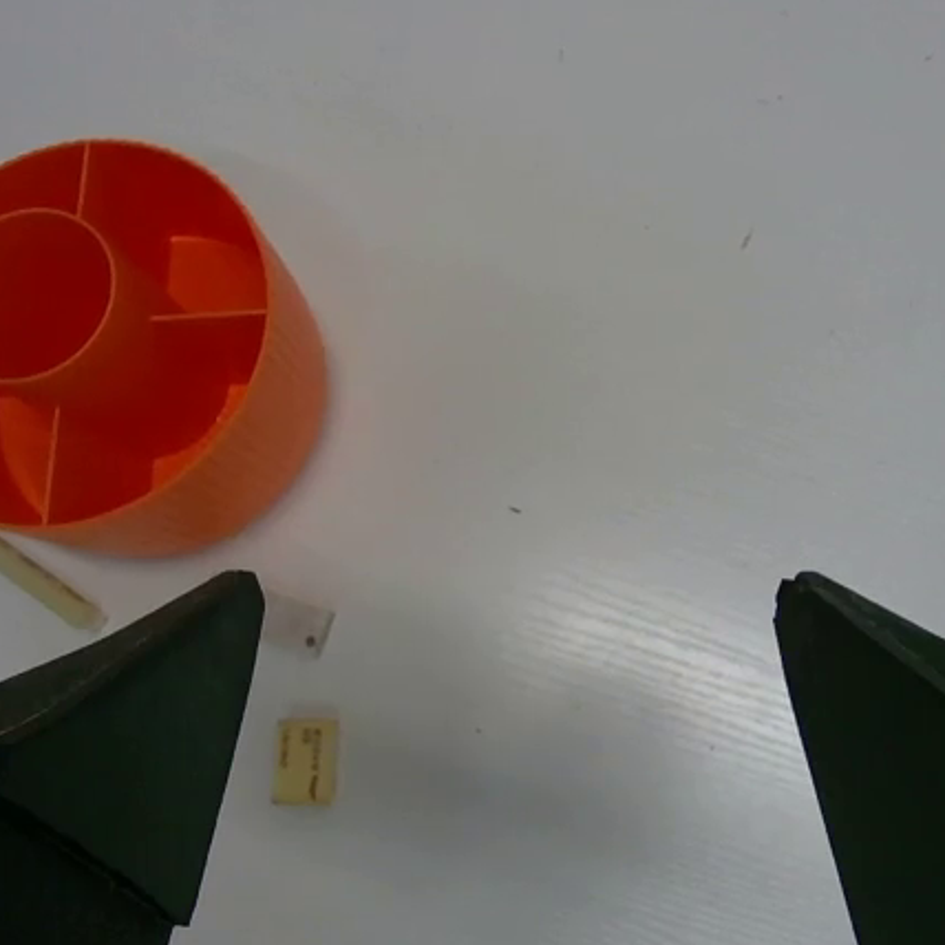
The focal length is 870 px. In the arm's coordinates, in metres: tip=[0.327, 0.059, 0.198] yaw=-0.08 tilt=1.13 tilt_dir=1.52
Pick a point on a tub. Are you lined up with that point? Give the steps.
Tub: at (78, 365)
Going straight down, the gripper lands at: (565, 659)
Offset right in the picture: about -0.148 m
Offset up in the picture: about 0.086 m
Picture right, in the arm's axes = (cos(yaw), sin(yaw)) = (cos(-0.08), sin(-0.08)) = (0.997, -0.080)
Picture up, in the arm's axes = (-sin(yaw), cos(yaw)) = (0.080, 0.997)
Move = offset right * picture right + offset up * picture up = -0.148 * (0.997, -0.080) + 0.086 * (0.080, 0.997) = (-0.141, 0.098) m
Target = tip + move = (0.327, 0.059) + (-0.141, 0.098) = (0.186, 0.157) m
Distance to move = sqrt((-0.141)^2 + 0.098^2) = 0.172 m
Lined up (within 0.02 m)? 0.172 >= 0.02, so no
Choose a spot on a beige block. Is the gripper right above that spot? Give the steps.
Beige block: at (308, 762)
Going straight down, the gripper lands at: (565, 659)
Offset right in the picture: about -0.102 m
Offset up in the picture: about -0.039 m
Picture right, in the arm's axes = (cos(yaw), sin(yaw)) = (cos(-0.08), sin(-0.08)) = (0.997, -0.080)
Picture up, in the arm's axes = (-sin(yaw), cos(yaw)) = (0.080, 0.997)
Move = offset right * picture right + offset up * picture up = -0.102 * (0.997, -0.080) + (-0.039) * (0.080, 0.997) = (-0.105, -0.031) m
Target = tip + move = (0.327, 0.059) + (-0.105, -0.031) = (0.222, 0.028) m
Distance to move = sqrt((-0.105)^2 + (-0.031)^2) = 0.109 m
Lined up (within 0.02 m)? 0.109 >= 0.02, so no
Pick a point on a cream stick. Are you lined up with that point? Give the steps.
Cream stick: at (5, 559)
Going straight down, the gripper lands at: (565, 659)
Offset right in the picture: about -0.243 m
Offset up in the picture: about 0.045 m
Picture right, in the arm's axes = (cos(yaw), sin(yaw)) = (cos(-0.08), sin(-0.08)) = (0.997, -0.080)
Picture up, in the arm's axes = (-sin(yaw), cos(yaw)) = (0.080, 0.997)
Move = offset right * picture right + offset up * picture up = -0.243 * (0.997, -0.080) + 0.045 * (0.080, 0.997) = (-0.239, 0.064) m
Target = tip + move = (0.327, 0.059) + (-0.239, 0.064) = (0.088, 0.123) m
Distance to move = sqrt((-0.239)^2 + 0.064^2) = 0.247 m
Lined up (within 0.02 m)? 0.247 >= 0.02, so no
